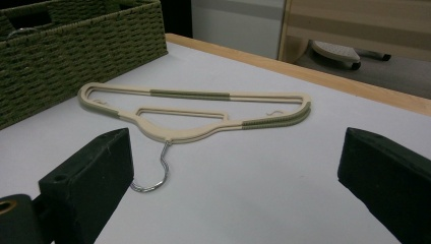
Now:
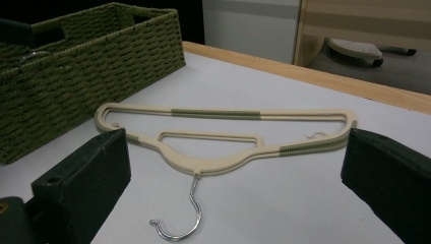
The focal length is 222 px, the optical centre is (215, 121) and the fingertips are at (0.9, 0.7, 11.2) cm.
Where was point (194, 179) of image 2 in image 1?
[165, 145]
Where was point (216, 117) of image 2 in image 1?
[190, 97]
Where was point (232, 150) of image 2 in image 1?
[201, 124]
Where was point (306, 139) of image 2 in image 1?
[266, 116]
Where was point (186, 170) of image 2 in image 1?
[158, 138]
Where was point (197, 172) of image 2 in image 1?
[168, 139]
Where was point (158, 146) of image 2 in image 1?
[135, 119]
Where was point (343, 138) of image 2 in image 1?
[297, 115]
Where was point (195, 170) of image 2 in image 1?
[166, 138]
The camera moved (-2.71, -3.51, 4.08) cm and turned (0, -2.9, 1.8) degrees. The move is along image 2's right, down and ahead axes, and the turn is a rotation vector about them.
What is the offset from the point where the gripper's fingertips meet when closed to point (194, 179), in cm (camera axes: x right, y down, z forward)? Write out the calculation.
Same point in image 1: (165, 145)
Lens distortion: small
With the camera's turn undone = (165, 145) rotated by (0, 2.9, -1.8) degrees = (177, 146)
Shift in y = 146 - 179 = -33 px
Pixels from centre = 146 - 121 = 25 px
Depth = (focal length * move down - pixels from centre * move ahead) / shift = (222 * (-3.51) - 25 * 4.08) / (-33) = (-779.22 - 102) / (-33) = -881.22 / (-33) = 26.7 cm
Right of the camera = (x - centre x) * depth / focal length = (194 - 215) * 26.7 / 222 = -2.5 cm
Down from the camera = (y - centre y) * depth / focal length = (179 - 121) * 26.7 / 222 = 7.0 cm
Offset = (right, down, depth) - fingertips = (-2.5, 7.0, 26.7) - (0.9, 0.7, 11.2) = (-3.4, 6.3, 15.5) cm
Between the fingers? no
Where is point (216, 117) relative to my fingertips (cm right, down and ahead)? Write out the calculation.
Same point in image 1: (190, 97)
Lens distortion: small
With the camera's turn undone = (190, 97) rotated by (0, 2.9, -1.8) degrees = (201, 98)
Shift in y = 98 - 117 = -19 px
Pixels from centre = 98 - 121 = -23 px
Depth = (focal length * move down - pixels from centre * move ahead) / shift = (222 * (-3.51) - (-23) * 4.08) / (-19) = (-779.22 - (-93.84)) / (-19) = -685.38 / (-19) = 36.1 cm
Right of the camera = (x - centre x) * depth / focal length = (216 - 215) * 36.1 / 222 = 0.2 cm
Down from the camera = (y - centre y) * depth / focal length = (117 - 121) * 36.1 / 222 = -0.7 cm
Offset = (right, down, depth) - fingertips = (0.2, -0.7, 36.1) - (0.9, 0.7, 11.2) = (-0.7, -1.4, 24.9) cm
Between the fingers? no
